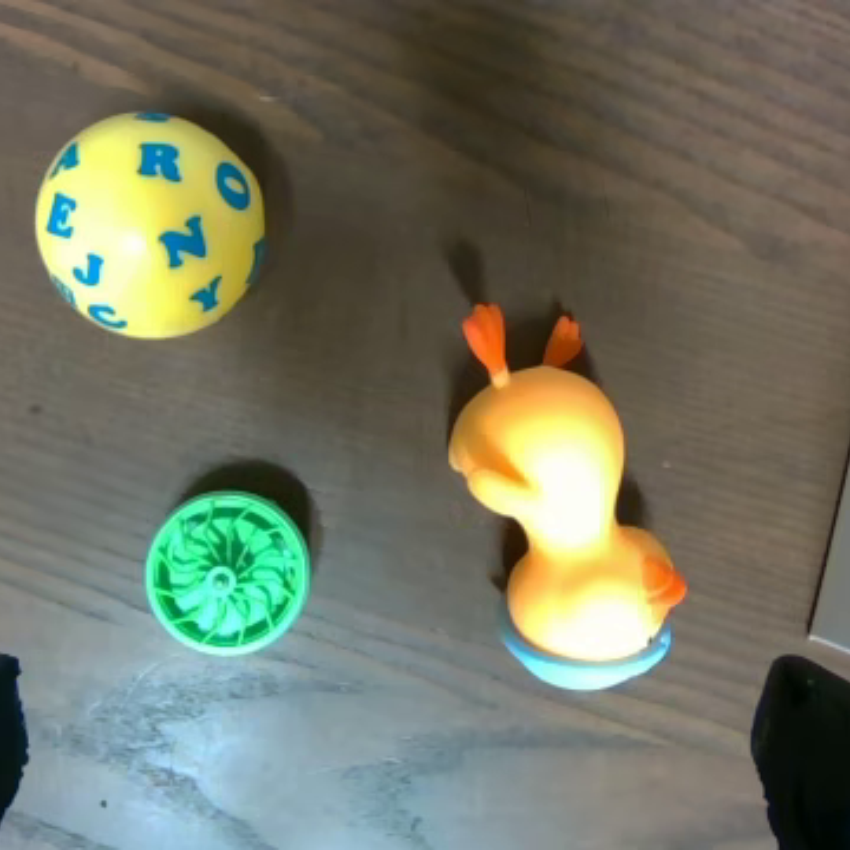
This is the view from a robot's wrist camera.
### If the robot was trying to centre the green disc toy, did its aim overshoot to the right?
Yes.

### Where, left or right, would the green disc toy be in a left-right mirrored copy of the picture?
Right.

